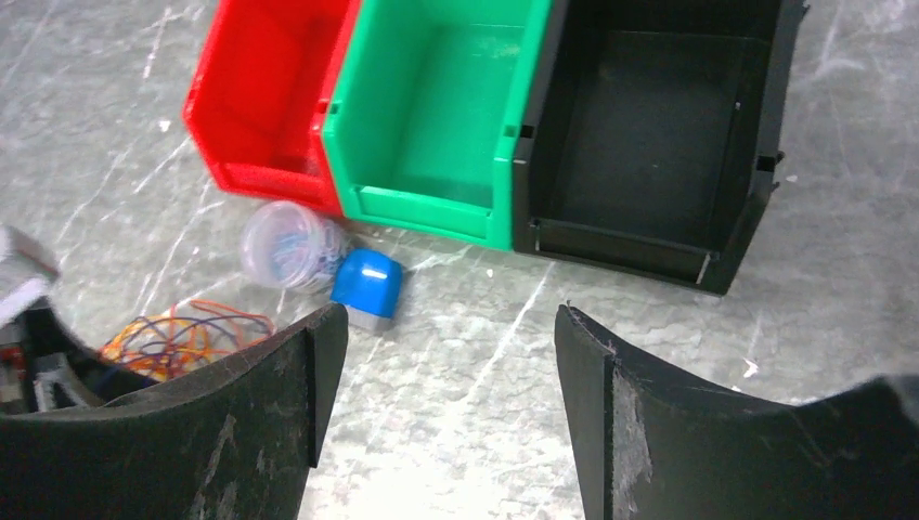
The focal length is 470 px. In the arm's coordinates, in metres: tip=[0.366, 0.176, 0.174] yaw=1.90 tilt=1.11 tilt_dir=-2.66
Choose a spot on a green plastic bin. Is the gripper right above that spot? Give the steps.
Green plastic bin: at (423, 129)
Spot straight below the gripper: (535, 339)
Error right in the image ~ -0.079 m
Error up in the image ~ 0.156 m
Image right, in the arm's axes = (cos(yaw), sin(yaw)) = (cos(1.90), sin(1.90)) = (-0.323, 0.946)
Image up, in the arm's axes = (-sin(yaw), cos(yaw)) = (-0.946, -0.323)
Move = error right * image right + error up * image up = -0.079 * (-0.323, 0.946) + 0.156 * (-0.946, -0.323) = (-0.122, -0.125) m
Goal = tip + move = (0.366, 0.176) + (-0.122, -0.125) = (0.244, 0.051) m
Length of the move = sqrt((-0.122)**2 + (-0.125)**2) = 0.175 m
Lined up (within 0.02 m)? 0.175 >= 0.02, so no
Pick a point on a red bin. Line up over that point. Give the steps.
Red bin: at (275, 46)
Spot straight below the gripper: (535, 339)
Error right in the image ~ -0.198 m
Error up in the image ~ 0.234 m
Image right, in the arm's axes = (cos(yaw), sin(yaw)) = (cos(1.90), sin(1.90)) = (-0.323, 0.946)
Image up, in the arm's axes = (-sin(yaw), cos(yaw)) = (-0.946, -0.323)
Move = error right * image right + error up * image up = -0.198 * (-0.323, 0.946) + 0.234 * (-0.946, -0.323) = (-0.157, -0.263) m
Goal = tip + move = (0.366, 0.176) + (-0.157, -0.263) = (0.209, -0.087) m
Length of the move = sqrt((-0.157)**2 + (-0.263)**2) = 0.306 m
Lined up already (within 0.02 m)? 0.306 >= 0.02, so no
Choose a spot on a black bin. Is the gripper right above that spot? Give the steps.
Black bin: at (649, 156)
Spot straight below the gripper: (535, 339)
Error right in the image ~ 0.078 m
Error up in the image ~ 0.115 m
Image right, in the arm's axes = (cos(yaw), sin(yaw)) = (cos(1.90), sin(1.90)) = (-0.323, 0.946)
Image up, in the arm's axes = (-sin(yaw), cos(yaw)) = (-0.946, -0.323)
Move = error right * image right + error up * image up = 0.078 * (-0.323, 0.946) + 0.115 * (-0.946, -0.323) = (-0.134, 0.037) m
Goal = tip + move = (0.366, 0.176) + (-0.134, 0.037) = (0.232, 0.213) m
Length of the move = sqrt((-0.134)**2 + 0.037**2) = 0.139 m
Lined up (within 0.02 m)? 0.139 >= 0.02, so no
